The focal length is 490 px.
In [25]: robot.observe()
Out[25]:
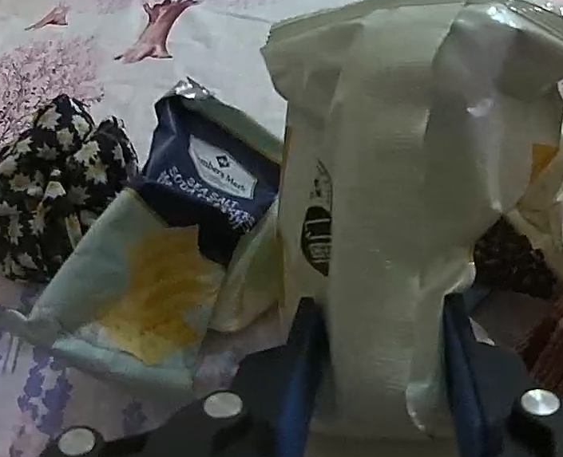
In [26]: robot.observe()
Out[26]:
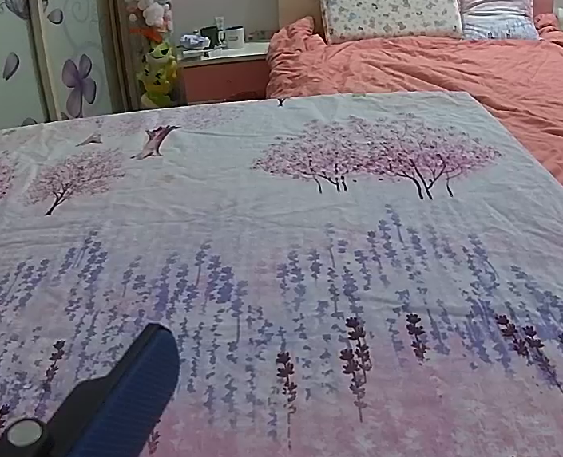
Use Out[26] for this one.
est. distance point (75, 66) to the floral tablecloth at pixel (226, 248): 193.2 cm
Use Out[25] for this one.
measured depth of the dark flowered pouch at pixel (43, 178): 16.1 cm
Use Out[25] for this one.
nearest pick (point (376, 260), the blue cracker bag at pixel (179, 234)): Point (376, 260)
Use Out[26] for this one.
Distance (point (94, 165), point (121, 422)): 50.4 cm
